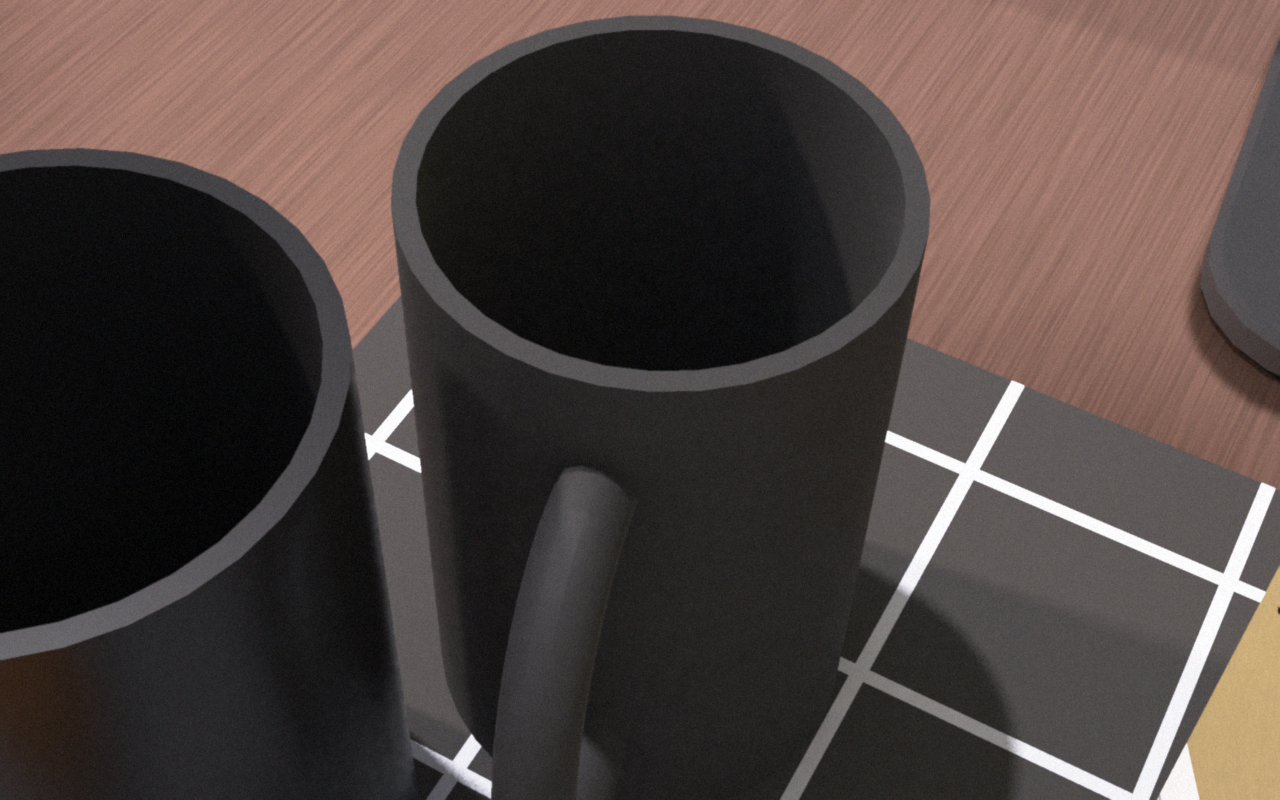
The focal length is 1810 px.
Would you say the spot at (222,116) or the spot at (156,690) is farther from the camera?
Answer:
The spot at (222,116).
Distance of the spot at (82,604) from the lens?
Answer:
About 27.5 cm.
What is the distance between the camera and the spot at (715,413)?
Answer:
About 20.4 cm.
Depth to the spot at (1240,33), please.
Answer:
About 40.6 cm.
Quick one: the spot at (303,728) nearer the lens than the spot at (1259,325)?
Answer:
Yep.
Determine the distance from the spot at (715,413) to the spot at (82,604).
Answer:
About 12.1 cm.
